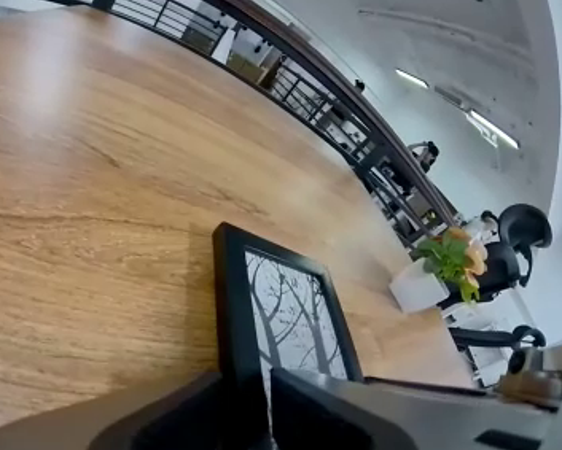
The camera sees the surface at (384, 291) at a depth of 0.330 m.
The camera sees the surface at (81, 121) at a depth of 0.146 m.
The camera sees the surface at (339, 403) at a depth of 0.064 m.
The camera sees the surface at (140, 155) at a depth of 0.168 m.
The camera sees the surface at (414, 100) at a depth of 5.027 m.
